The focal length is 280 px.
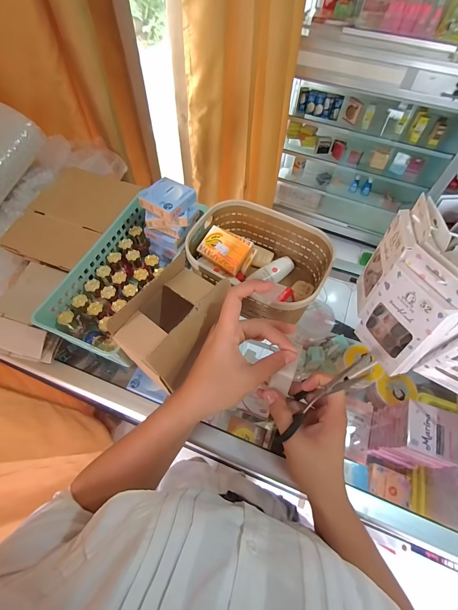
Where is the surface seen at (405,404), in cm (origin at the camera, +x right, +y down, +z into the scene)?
(29.4, 16.5, 46.3)

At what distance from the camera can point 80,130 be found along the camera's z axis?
59.5 cm

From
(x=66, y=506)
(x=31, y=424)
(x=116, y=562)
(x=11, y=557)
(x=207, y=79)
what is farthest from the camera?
(x=207, y=79)

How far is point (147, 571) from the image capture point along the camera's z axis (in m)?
0.195

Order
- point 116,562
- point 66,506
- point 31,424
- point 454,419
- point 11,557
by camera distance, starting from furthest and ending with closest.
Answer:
1. point 31,424
2. point 454,419
3. point 66,506
4. point 11,557
5. point 116,562

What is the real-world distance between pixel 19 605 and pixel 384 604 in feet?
0.859

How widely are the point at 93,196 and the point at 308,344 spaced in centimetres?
54.1

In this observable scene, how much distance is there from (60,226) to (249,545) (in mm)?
561

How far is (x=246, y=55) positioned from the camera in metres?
0.852

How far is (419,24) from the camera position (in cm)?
116.7

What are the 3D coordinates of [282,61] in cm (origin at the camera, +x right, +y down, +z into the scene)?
(19.6, -88.8, 101.4)

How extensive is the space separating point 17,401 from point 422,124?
1910 mm

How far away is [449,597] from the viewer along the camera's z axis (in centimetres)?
128.0

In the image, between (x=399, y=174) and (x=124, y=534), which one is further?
(x=399, y=174)

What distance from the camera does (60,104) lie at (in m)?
0.550

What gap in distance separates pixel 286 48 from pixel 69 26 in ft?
2.828

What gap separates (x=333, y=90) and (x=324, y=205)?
598 millimetres

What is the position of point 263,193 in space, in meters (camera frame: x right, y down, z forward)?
(0.177, -0.579, 1.450)

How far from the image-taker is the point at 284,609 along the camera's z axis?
0.205 m

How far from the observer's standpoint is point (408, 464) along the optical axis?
19.93 inches

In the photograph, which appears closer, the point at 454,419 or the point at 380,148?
the point at 454,419

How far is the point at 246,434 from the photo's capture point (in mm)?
565
